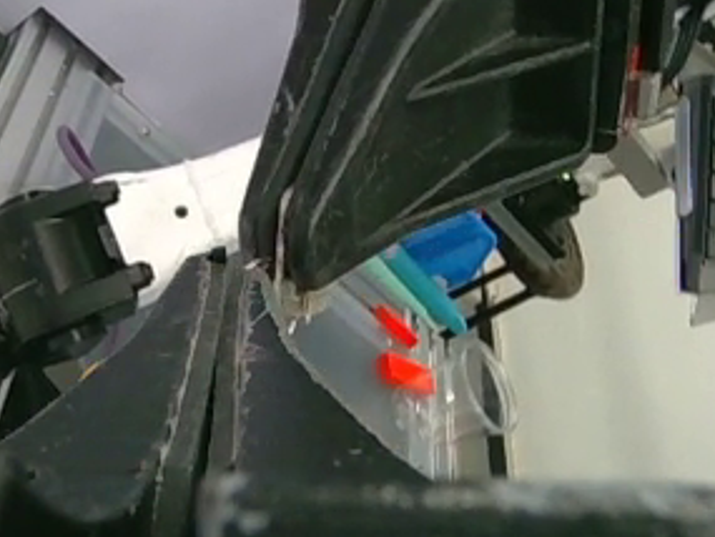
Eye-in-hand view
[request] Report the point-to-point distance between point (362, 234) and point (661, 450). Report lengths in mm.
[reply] Estimated: 2621 mm.
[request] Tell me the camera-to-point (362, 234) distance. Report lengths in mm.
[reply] It's 163 mm away.
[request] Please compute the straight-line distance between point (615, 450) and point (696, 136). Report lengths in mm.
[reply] Roughly 2163 mm in a straight line.
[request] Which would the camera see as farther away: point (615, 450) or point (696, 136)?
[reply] Point (615, 450) is the more distant one.
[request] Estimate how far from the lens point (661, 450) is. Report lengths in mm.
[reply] 2629 mm.
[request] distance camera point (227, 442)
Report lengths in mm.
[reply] Roughly 83 mm.
